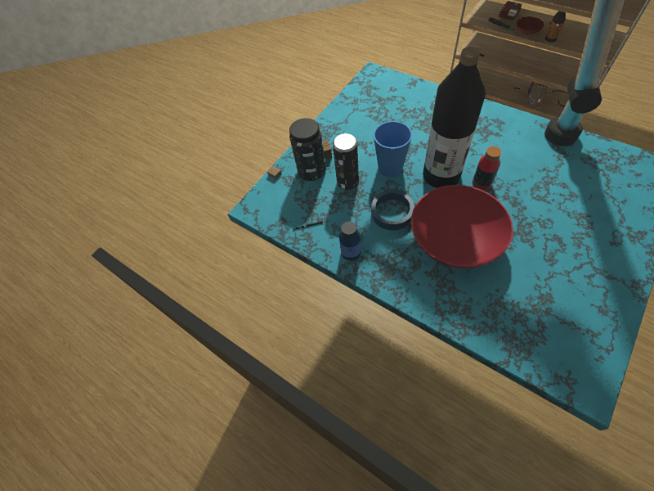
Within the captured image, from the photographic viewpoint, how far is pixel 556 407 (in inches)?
55.95

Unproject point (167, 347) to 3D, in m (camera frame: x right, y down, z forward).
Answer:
(-0.685, 0.438, 1.677)

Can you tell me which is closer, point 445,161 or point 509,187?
point 445,161

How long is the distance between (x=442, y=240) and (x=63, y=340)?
1.744 meters

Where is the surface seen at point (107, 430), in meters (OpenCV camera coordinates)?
(-0.860, 0.725, 1.526)

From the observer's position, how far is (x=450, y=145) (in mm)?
788

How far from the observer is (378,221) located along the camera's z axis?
85.6 centimetres

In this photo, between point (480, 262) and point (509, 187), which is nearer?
point (480, 262)

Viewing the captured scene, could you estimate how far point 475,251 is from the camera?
2.651ft

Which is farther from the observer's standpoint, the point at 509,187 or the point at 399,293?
the point at 509,187

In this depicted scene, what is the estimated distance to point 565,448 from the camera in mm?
1354

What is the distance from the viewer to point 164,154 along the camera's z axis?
228.6 cm

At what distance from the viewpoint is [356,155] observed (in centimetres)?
84.5

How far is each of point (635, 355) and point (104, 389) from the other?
210.8 cm

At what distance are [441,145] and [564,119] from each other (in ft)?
1.106

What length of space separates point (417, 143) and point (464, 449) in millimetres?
1088

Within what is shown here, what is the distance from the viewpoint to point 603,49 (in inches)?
29.18

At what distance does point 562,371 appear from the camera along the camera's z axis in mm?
680

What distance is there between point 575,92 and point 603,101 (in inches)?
68.89

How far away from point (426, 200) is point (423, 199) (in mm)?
11

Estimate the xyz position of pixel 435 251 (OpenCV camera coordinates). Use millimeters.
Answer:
(226, 13, 813)
